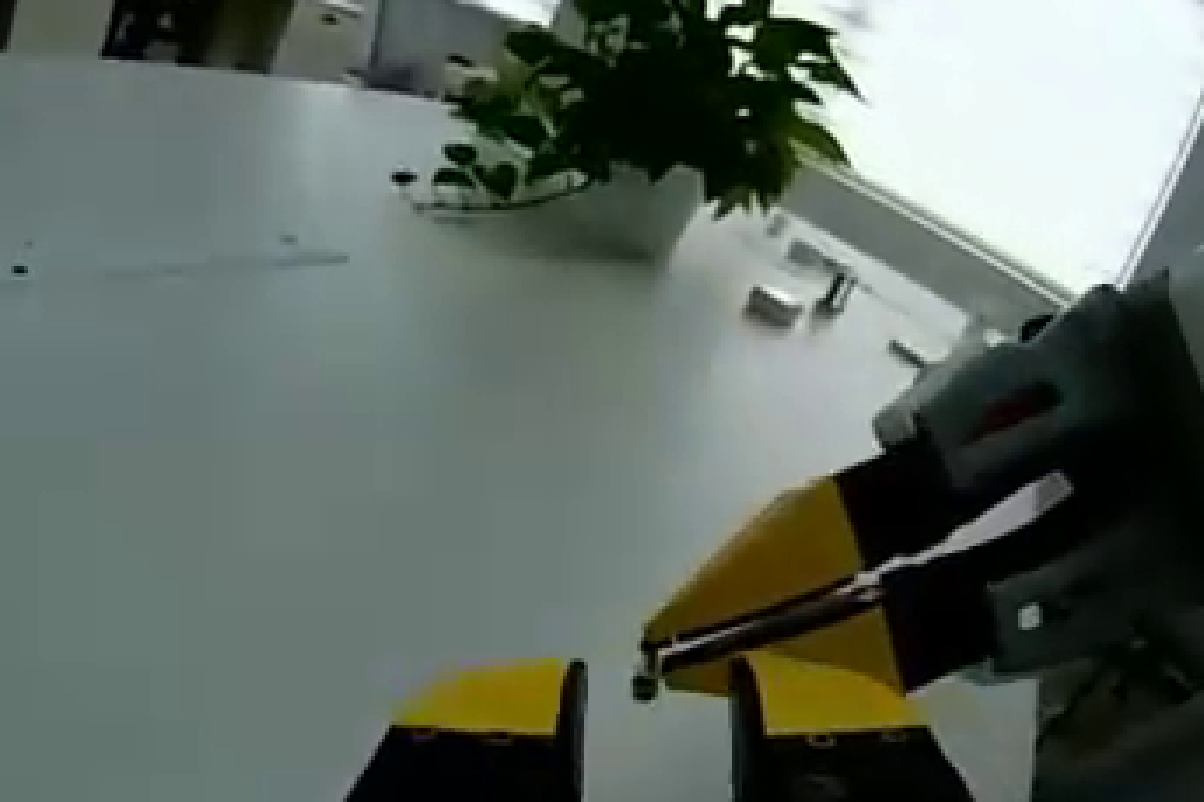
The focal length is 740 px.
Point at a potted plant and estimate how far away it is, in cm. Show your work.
Location: (680, 103)
Edges: (506, 59), (840, 152)
Size in the image = √((840 - 506)² + (152 - 59)²) = 347 px
Real size ≈ 40.3 cm
Depth = focal length × real size / size in the image = 740 × 40.3 / 347 = 85.9 cm
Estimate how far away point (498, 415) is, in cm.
43.5
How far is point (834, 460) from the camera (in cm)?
58.9
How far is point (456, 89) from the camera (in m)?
1.592
